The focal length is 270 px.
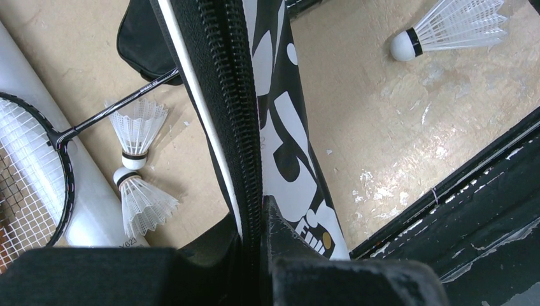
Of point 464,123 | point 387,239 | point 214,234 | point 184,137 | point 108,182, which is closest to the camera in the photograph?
point 214,234

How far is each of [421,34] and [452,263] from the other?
223 mm

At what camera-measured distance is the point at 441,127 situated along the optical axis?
26.5 centimetres

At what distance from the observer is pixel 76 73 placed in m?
0.336

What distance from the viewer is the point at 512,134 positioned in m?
0.254

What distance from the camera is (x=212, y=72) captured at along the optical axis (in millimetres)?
81

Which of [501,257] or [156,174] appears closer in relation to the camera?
[501,257]

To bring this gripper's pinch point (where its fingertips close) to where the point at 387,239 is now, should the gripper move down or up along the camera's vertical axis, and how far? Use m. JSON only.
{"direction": "down", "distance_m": 0.063}

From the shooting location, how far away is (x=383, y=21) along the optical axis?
26.3 centimetres

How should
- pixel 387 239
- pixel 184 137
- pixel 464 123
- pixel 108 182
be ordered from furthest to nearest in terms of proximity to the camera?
1. pixel 108 182
2. pixel 184 137
3. pixel 387 239
4. pixel 464 123

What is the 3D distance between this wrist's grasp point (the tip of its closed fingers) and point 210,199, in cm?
18.9

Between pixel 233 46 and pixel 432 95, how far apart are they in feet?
0.809

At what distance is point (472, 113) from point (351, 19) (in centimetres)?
14.7

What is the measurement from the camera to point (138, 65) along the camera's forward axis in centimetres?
29.3

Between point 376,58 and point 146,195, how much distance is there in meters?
0.280

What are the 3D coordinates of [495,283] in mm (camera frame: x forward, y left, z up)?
(264, -216, -124)

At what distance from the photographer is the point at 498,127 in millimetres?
256

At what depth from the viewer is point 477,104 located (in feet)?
0.842

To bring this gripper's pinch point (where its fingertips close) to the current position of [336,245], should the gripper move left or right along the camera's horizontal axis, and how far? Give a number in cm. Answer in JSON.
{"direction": "right", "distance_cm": 5.7}

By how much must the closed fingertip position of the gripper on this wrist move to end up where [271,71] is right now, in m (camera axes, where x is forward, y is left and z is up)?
(0.030, -0.006, 0.079)

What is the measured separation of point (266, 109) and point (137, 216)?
212 millimetres

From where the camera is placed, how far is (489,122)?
0.842 ft

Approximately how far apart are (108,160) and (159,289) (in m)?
0.366

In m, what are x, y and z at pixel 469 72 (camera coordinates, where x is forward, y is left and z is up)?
(0.254, -0.184, 0.078)

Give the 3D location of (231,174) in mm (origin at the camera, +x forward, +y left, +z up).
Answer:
(93, 14, -7)

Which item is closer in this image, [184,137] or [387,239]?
[387,239]

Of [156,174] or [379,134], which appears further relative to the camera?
[156,174]
